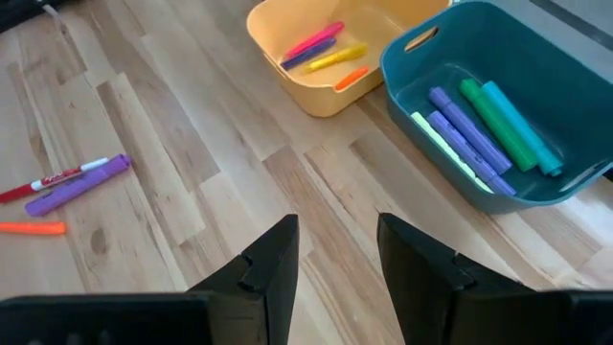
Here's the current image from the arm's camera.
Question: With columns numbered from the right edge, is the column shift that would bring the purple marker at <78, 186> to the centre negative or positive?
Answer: negative

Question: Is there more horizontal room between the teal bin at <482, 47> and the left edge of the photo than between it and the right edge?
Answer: yes

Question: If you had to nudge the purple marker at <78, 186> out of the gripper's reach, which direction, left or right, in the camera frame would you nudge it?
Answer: left

